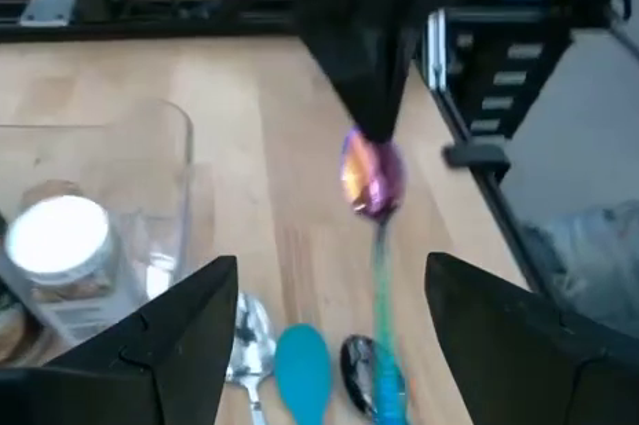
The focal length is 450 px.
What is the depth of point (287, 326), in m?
0.303
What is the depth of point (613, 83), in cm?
180.5
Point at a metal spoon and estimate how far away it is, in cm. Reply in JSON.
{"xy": [251, 362], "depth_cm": 27.7}
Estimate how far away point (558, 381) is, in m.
0.061
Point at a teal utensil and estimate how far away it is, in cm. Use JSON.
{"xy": [303, 369], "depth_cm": 27.7}
